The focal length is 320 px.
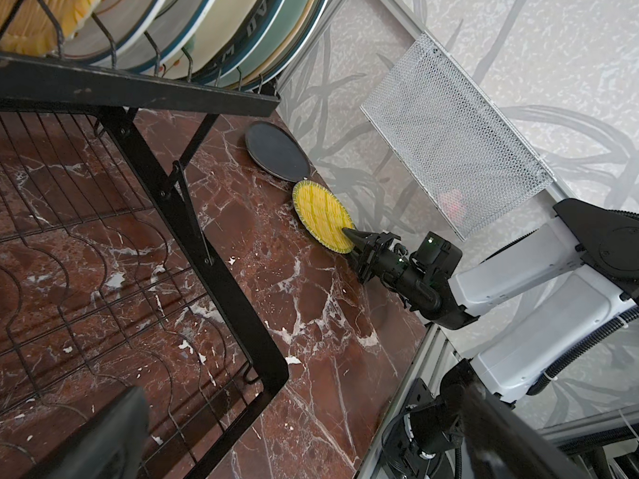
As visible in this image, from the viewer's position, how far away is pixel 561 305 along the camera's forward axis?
1.365ft

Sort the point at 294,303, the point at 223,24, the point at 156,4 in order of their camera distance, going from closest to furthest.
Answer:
the point at 156,4 < the point at 223,24 < the point at 294,303

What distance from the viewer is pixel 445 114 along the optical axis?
0.675 metres

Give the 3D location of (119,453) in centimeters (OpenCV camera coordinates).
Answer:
(-5.3, 5.2, 8.3)

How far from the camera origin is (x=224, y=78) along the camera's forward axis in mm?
207

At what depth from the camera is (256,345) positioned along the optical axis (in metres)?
0.367

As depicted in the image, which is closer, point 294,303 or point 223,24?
point 223,24

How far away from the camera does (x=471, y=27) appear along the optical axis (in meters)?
0.648

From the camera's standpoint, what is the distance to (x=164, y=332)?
347 mm

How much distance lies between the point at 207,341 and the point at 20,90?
1.011ft

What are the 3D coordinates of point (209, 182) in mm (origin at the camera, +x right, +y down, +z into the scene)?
(-187, -91, 520)

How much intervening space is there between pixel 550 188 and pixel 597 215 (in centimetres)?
24.2

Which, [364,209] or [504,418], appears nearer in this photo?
[504,418]

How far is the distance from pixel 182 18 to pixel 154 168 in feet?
0.872

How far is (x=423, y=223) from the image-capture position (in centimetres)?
77.9

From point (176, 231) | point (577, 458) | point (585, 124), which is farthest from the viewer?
point (577, 458)

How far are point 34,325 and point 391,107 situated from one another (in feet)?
2.335

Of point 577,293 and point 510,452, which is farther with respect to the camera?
point 577,293

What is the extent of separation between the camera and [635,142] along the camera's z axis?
0.571 meters

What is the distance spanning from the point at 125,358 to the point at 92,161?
0.242 meters

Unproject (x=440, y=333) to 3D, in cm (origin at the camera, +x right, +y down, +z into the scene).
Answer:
(29.0, 21.2, 79.4)

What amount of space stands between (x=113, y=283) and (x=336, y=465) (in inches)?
13.38

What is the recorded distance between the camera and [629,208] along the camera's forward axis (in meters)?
0.594
